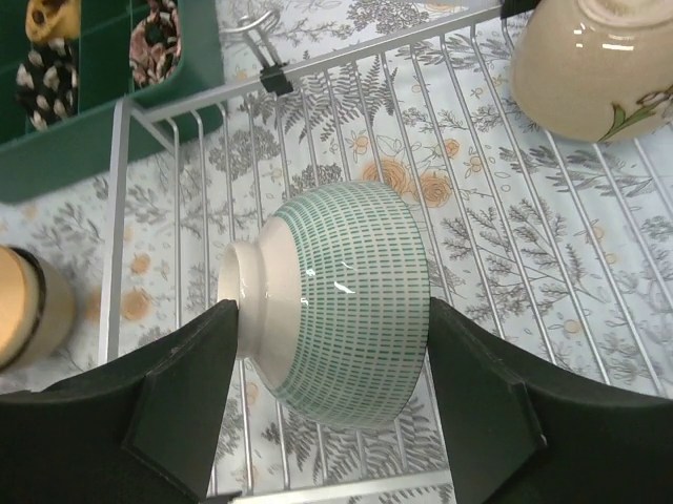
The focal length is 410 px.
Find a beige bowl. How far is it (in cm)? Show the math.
Position in the image: (36, 296)
Endpoints: (37, 257), (37, 359)
Apparent size = 359 - 257 = 102 px
True size ≈ 8.6 cm
Distance from the camera = focal length × true size / apparent size = 410 × 8.6 / 102 = 34.6 cm
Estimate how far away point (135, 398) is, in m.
0.07
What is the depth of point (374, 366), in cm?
14.0
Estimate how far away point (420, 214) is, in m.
0.33
